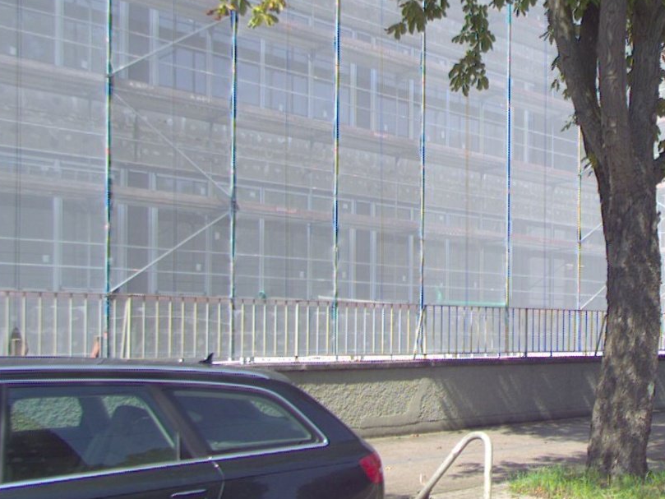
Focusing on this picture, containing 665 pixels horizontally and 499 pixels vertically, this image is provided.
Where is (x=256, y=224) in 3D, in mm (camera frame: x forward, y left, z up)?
(18059, 1560, 504)

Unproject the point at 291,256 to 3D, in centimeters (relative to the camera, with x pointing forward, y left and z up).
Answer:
(1849, 86, -18)

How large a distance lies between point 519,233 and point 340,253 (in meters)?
6.07

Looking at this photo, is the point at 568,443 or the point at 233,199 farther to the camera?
the point at 233,199

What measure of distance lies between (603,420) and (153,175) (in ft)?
43.9

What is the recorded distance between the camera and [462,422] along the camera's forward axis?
11.1 meters

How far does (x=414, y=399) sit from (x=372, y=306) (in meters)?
9.02

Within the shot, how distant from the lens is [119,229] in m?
16.4

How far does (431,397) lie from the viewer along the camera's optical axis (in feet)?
35.6

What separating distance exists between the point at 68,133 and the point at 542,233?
12556 millimetres

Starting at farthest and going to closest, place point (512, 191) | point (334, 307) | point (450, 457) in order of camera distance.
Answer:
point (512, 191)
point (334, 307)
point (450, 457)

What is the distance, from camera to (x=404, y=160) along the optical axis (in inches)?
884

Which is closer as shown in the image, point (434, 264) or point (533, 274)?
point (434, 264)

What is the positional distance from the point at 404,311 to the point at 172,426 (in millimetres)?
16681

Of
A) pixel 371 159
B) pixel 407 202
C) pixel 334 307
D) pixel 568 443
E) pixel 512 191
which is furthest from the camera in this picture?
pixel 512 191

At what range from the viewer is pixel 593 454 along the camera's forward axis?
7.13m

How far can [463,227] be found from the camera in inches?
841

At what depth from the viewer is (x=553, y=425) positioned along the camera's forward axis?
1165 centimetres

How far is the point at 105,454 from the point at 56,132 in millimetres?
13714

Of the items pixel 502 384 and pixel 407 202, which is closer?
pixel 502 384

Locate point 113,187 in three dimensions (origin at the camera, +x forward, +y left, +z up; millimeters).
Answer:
(16536, 4077, 1098)

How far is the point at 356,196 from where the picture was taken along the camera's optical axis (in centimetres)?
2146

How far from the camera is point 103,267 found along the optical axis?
1621 centimetres
